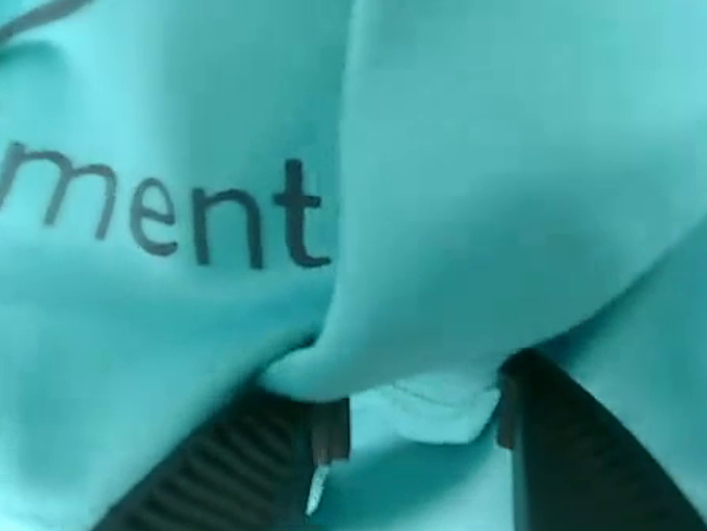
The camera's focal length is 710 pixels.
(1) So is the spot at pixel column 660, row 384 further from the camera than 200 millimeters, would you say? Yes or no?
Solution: No.
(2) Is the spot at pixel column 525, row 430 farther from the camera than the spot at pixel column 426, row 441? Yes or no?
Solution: No.
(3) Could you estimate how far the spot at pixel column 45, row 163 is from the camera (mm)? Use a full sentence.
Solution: The image puts the spot at pixel column 45, row 163 at a depth of 125 millimeters.
